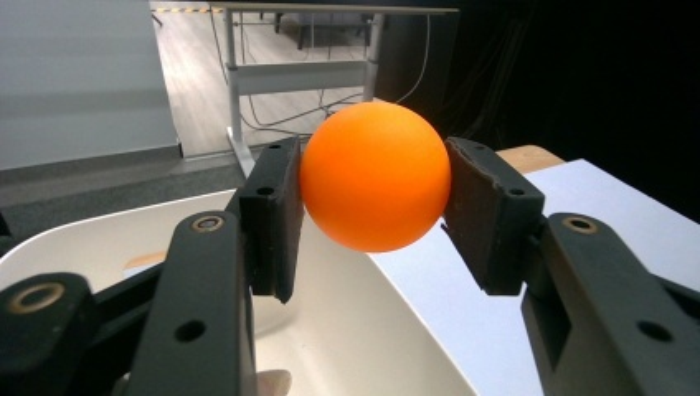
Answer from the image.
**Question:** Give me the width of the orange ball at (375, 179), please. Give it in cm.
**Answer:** 4.3

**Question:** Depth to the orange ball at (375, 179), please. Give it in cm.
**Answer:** 9.7

